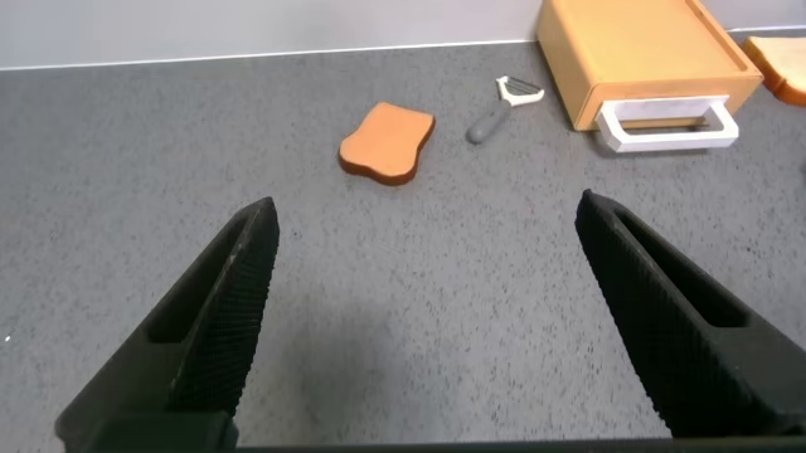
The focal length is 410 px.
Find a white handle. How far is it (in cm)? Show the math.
Pixel: (700, 106)
Edge pixels: (600, 127), (733, 120)
Size in pixels = √((733 - 600)² + (127 - 120)²) = 133 px
Physical size ≈ 15.3 cm
Distance from the camera = focal length × physical size / size in pixels = 410 × 15.3 / 133 = 47.2 cm
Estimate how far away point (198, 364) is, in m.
0.07
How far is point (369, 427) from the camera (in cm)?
34.2
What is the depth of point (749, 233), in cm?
43.6
